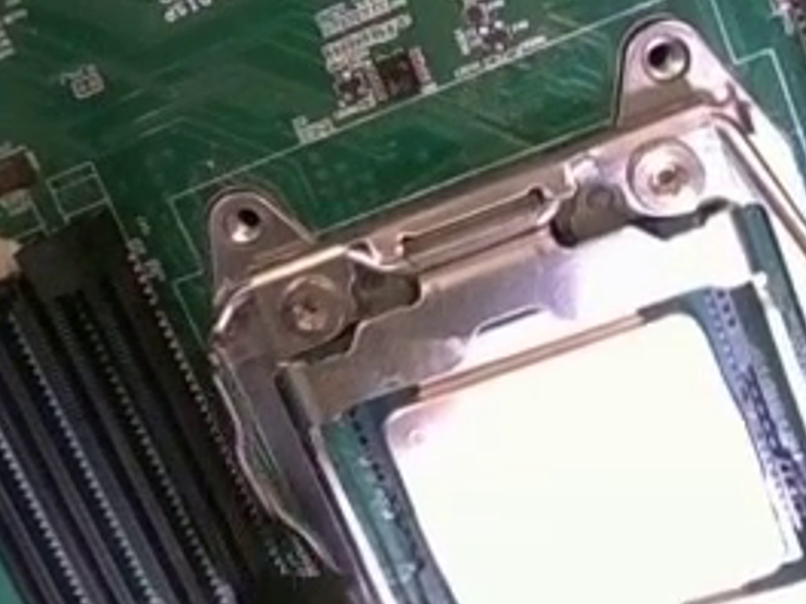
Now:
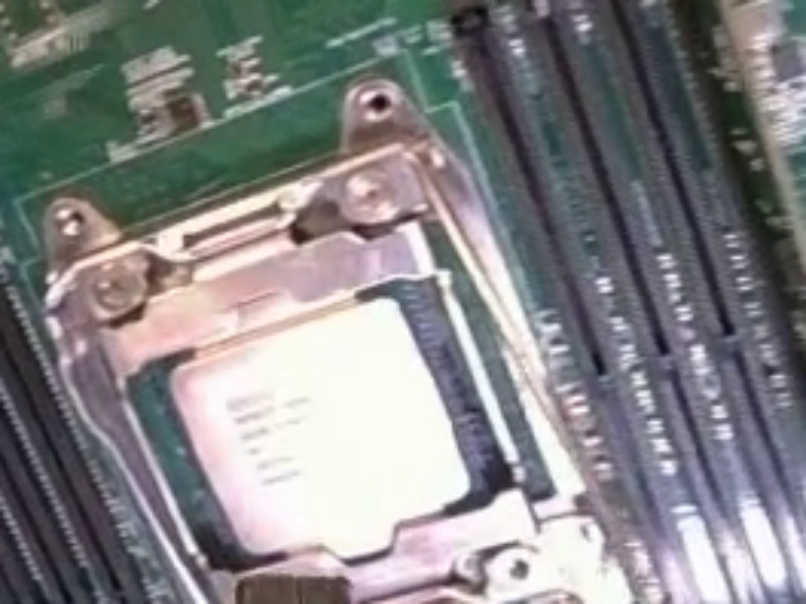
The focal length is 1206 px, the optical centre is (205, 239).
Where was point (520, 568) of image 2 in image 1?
out of view
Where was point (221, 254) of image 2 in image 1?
[457, 261]
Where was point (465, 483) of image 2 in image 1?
[777, 550]
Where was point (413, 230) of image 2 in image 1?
[723, 222]
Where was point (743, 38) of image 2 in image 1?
out of view
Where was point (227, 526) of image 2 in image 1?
out of view
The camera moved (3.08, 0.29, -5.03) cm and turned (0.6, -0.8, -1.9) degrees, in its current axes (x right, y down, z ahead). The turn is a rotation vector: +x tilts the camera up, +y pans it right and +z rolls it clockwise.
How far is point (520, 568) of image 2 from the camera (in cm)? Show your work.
In image 1: out of view, so can't triangulate
Depth ≈ 20.7 cm
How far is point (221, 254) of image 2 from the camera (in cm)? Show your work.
In image 1: (457, 261)
Lens distortion: small
With the camera's turn undone = (457, 261) rotated by (-0.6, 0.8, 1.9) degrees = (474, 282)
Shift in x = 474 - 221 = 253 px
Pixels from centre = 474 - 205 = 269 px
Depth = (focal length · move right - pixels from centre · move ahead) / shift = (1206 · 3.08 - 269 · (-5.03)) / 253 = (3714.48 - (-1353.07)) / 253 = 5067.55 / 253 = 20.0 cm
